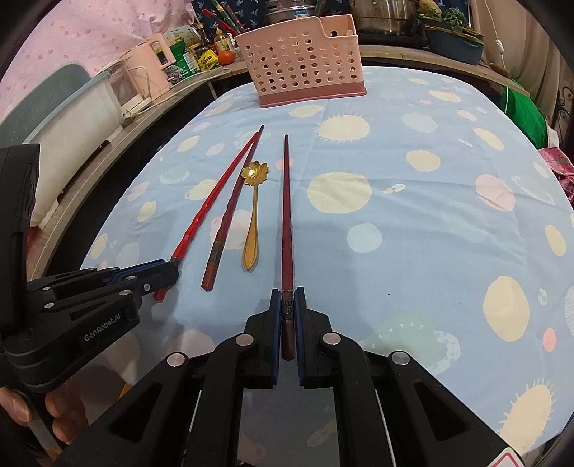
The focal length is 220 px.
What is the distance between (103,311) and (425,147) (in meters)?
0.284

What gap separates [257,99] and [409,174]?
1.159 feet

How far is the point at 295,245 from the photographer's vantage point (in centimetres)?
15.9

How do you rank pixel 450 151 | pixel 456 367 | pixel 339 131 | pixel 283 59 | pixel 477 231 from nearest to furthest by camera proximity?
1. pixel 456 367
2. pixel 477 231
3. pixel 450 151
4. pixel 339 131
5. pixel 283 59

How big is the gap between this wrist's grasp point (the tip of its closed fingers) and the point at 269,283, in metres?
0.024

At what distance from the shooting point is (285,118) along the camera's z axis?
28.3cm

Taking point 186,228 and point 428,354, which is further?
point 186,228

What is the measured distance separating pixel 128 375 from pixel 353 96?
443 mm

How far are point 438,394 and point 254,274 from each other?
5.20 inches

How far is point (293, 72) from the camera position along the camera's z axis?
27.5 cm

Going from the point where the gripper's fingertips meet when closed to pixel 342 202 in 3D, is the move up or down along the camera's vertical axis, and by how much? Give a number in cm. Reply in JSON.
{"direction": "up", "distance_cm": 6.8}

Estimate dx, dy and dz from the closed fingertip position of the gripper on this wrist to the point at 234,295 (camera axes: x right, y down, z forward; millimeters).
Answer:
(-38, 1, 19)

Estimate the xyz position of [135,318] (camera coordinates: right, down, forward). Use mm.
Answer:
(-80, 41, 92)

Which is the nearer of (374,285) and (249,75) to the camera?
(374,285)

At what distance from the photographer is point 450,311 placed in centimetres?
10.2

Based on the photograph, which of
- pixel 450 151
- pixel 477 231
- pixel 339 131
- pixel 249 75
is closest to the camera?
pixel 477 231

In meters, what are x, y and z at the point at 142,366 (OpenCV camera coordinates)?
(-0.118, 0.101, 0.129)

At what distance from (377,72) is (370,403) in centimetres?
55.2

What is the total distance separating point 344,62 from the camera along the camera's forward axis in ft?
0.817

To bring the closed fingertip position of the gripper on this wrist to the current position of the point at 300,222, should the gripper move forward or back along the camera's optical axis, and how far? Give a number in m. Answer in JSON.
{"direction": "forward", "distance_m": 0.041}

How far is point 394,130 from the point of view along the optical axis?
0.210 m

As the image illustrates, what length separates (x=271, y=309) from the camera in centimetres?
10.1

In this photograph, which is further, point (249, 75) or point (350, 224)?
point (249, 75)

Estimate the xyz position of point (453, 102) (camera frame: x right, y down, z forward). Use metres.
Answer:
(0.270, -0.227, 0.233)

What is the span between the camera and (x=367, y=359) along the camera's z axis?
7.0 cm

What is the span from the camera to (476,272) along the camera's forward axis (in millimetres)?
108
